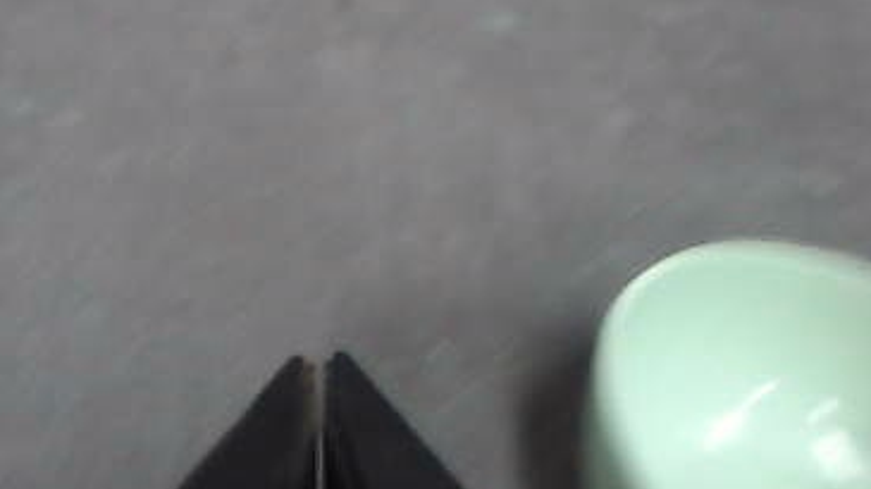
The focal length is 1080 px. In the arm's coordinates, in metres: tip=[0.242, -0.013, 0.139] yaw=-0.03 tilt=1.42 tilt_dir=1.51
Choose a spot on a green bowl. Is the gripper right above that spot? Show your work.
Green bowl: at (829, 473)
Going straight down, the gripper lands: below the picture
Gap right in the picture ~ 0.162 m
Gap up in the picture ~ 0.120 m
Picture right, in the arm's axes = (cos(yaw), sin(yaw)) = (cos(-0.03), sin(-0.03)) = (1.000, -0.030)
Picture up, in the arm's axes = (-sin(yaw), cos(yaw)) = (0.030, 1.000)
Move = gap right * picture right + gap up * picture up = 0.162 * (1.000, -0.030) + 0.120 * (0.030, 1.000) = (0.166, 0.115) m
Goal = tip + move = (0.242, -0.013) + (0.166, 0.115) = (0.408, 0.102) m
Distance to move = sqrt(0.166**2 + 0.115**2) = 0.202 m
Lined up (within 0.02 m)? 0.202 >= 0.02, so no
